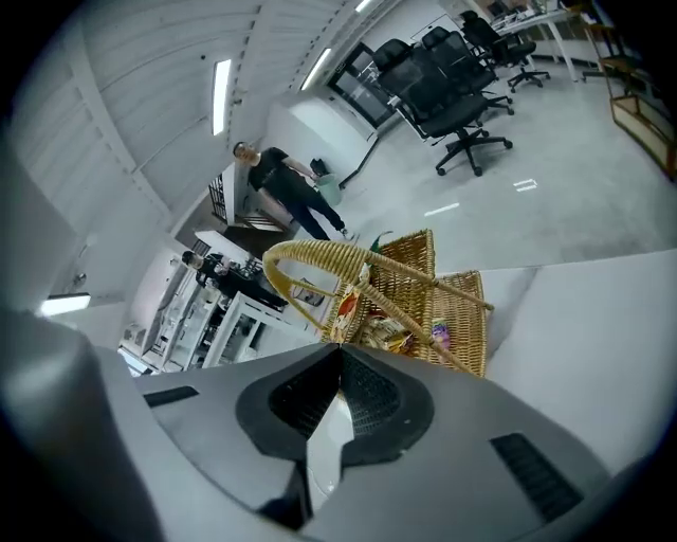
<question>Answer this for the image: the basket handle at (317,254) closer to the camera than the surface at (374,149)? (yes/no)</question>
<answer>Yes.</answer>
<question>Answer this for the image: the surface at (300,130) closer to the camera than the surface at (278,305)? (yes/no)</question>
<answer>No.</answer>
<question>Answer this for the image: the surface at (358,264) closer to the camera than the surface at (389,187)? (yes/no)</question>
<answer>Yes.</answer>
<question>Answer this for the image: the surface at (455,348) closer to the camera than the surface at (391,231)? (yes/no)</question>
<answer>Yes.</answer>
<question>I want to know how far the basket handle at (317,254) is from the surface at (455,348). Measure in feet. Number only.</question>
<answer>1.0</answer>
